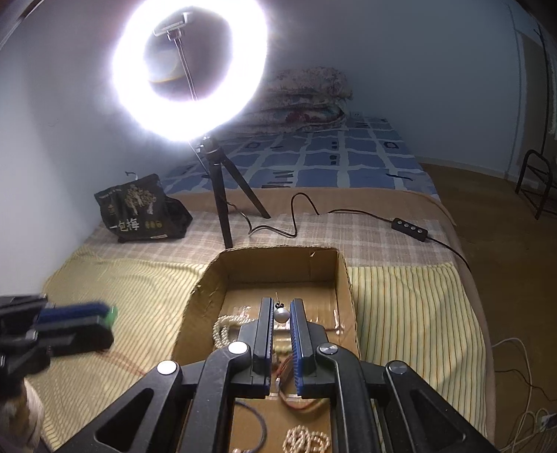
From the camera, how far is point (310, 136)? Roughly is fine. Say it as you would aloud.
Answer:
ninety-five centimetres
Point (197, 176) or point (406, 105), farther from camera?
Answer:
point (406, 105)
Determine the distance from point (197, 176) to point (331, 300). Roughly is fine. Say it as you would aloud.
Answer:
sixty-seven centimetres
